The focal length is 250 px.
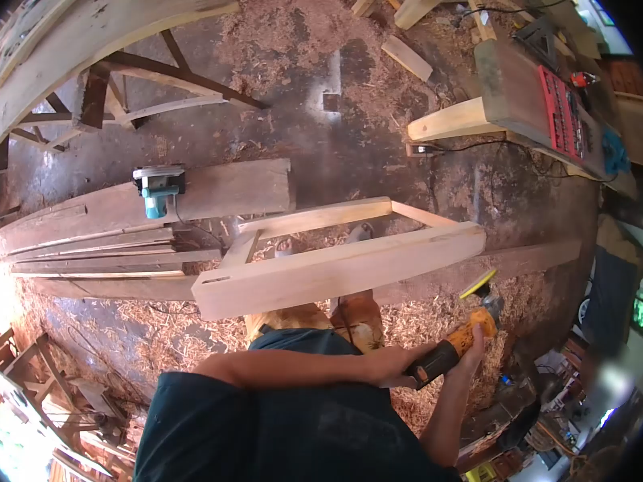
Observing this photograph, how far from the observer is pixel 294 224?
3.754 feet

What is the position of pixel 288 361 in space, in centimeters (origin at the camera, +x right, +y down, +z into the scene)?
(-4.7, 18.0, 33.4)

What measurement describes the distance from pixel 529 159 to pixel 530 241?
760mm

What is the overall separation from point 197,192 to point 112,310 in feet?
3.91

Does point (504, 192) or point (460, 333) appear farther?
point (504, 192)

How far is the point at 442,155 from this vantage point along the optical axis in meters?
1.31

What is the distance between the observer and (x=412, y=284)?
135.4cm

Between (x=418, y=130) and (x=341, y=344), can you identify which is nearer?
(x=341, y=344)

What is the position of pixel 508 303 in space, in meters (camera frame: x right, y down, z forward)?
(1.768, 0.566, 1.768)

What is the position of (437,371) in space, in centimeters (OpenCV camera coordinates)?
(23.2, 25.3, 39.7)

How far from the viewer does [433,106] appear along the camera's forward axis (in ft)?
3.91

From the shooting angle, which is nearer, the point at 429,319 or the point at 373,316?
the point at 373,316

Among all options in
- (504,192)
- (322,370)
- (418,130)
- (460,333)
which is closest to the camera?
(322,370)

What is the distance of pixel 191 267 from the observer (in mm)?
1207

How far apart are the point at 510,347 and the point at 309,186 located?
2599 mm

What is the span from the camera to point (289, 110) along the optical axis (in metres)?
1.09

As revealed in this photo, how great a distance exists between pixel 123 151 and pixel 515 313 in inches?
135.81

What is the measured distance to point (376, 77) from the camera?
1099 millimetres

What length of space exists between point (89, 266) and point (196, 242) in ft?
2.75

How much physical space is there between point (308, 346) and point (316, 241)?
2.709 ft

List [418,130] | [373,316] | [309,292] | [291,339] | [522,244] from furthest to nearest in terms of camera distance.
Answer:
1. [522,244]
2. [418,130]
3. [373,316]
4. [309,292]
5. [291,339]

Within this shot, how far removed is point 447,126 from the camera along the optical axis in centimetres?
85.7

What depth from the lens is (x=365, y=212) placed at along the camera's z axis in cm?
111.5
